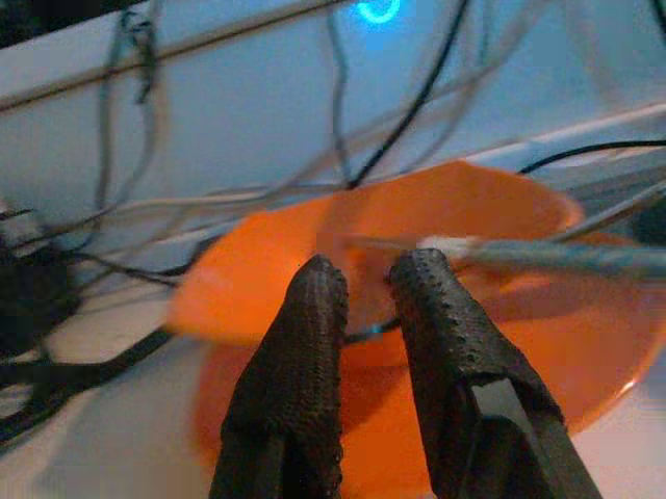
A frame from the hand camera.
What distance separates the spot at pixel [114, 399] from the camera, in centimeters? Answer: ~24.2cm
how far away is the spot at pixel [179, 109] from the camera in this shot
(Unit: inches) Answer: ~14.4in
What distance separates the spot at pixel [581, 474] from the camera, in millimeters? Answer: ~54mm
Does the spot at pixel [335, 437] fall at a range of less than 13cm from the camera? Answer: yes
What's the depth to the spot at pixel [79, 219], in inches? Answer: ~16.0in
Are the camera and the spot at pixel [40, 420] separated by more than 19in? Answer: no
